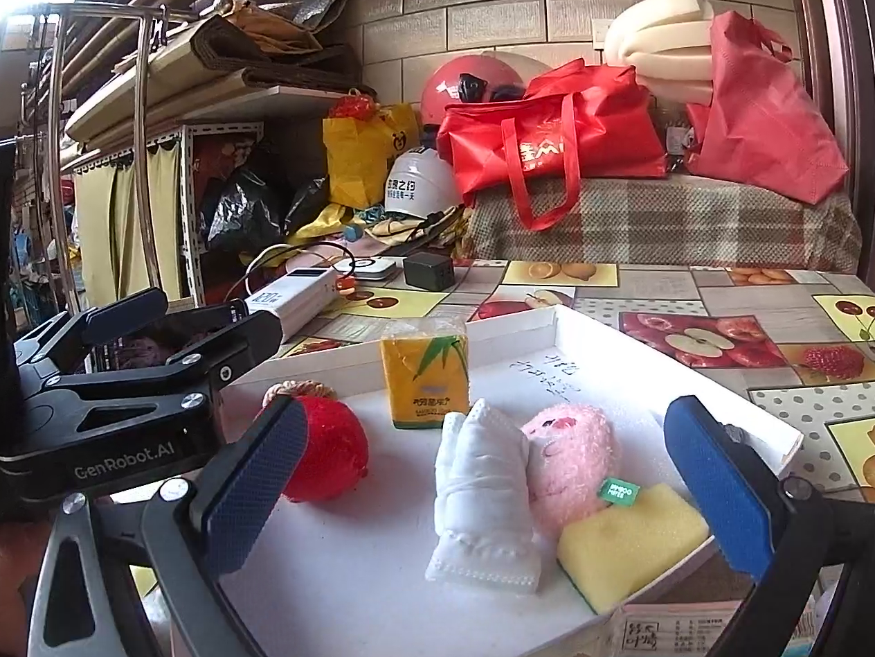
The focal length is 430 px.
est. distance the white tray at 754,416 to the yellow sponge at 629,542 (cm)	11.7
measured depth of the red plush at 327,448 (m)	0.189
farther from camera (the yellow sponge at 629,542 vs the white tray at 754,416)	white tray
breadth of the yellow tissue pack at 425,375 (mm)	53
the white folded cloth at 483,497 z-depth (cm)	15.4
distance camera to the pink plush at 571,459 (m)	0.177
